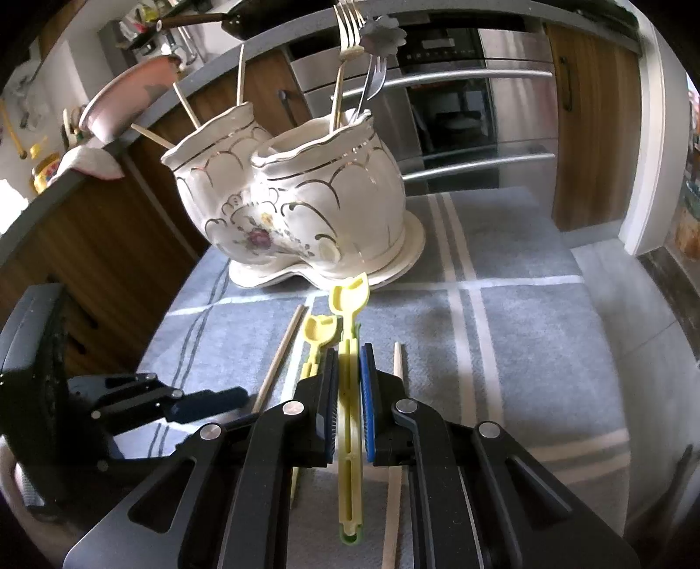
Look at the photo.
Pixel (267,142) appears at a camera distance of 16.1 centimeters.
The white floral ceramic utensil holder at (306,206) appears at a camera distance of 13.8 centimeters.
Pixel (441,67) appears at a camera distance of 37.8 centimeters.
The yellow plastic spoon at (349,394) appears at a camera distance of 10.9 centimeters.
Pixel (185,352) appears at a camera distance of 22.3 centimeters.
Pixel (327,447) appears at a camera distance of 6.9 centimeters.
